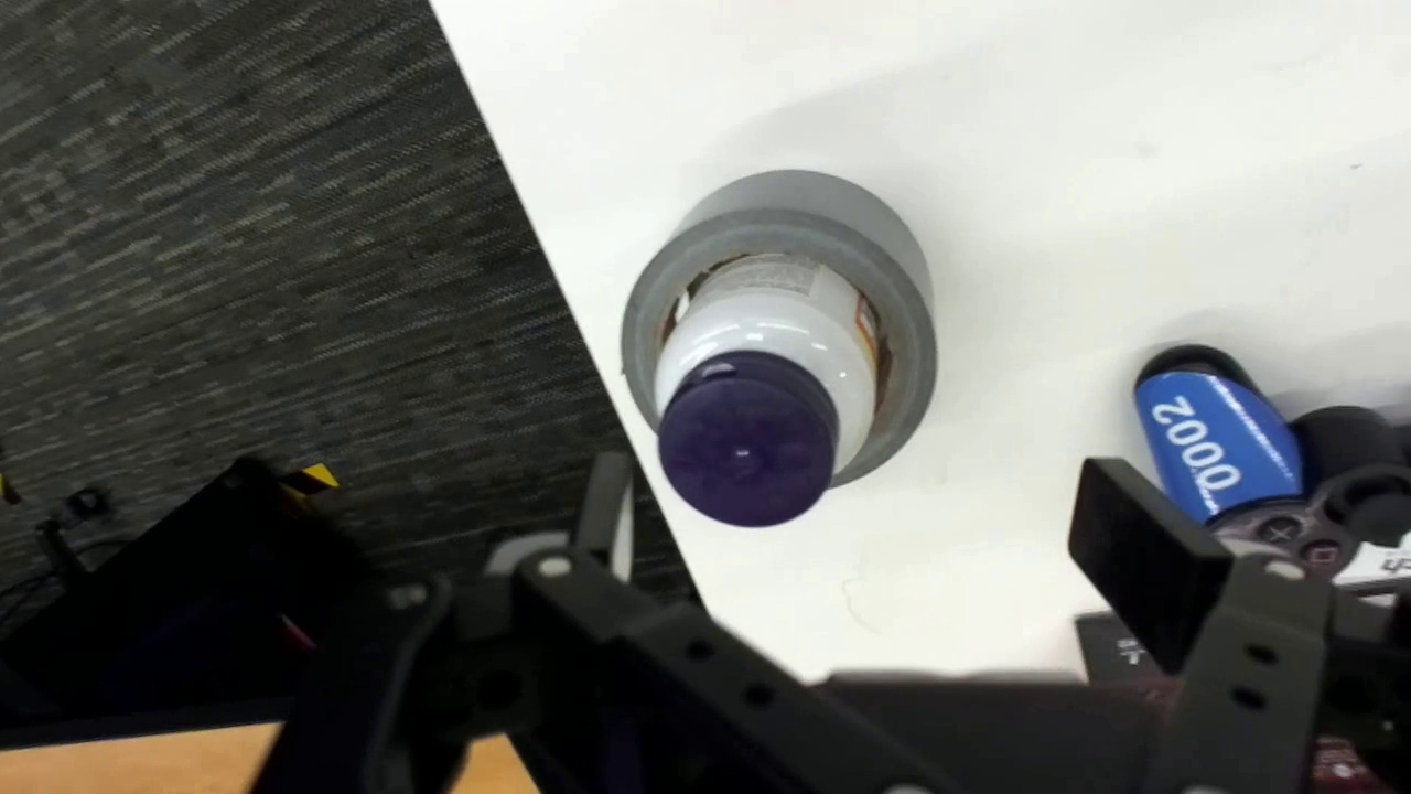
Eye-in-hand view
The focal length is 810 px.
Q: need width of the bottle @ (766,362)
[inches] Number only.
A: 2.3
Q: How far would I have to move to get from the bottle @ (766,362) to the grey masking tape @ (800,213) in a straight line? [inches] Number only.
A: 2.7
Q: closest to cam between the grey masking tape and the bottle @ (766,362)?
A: bottle
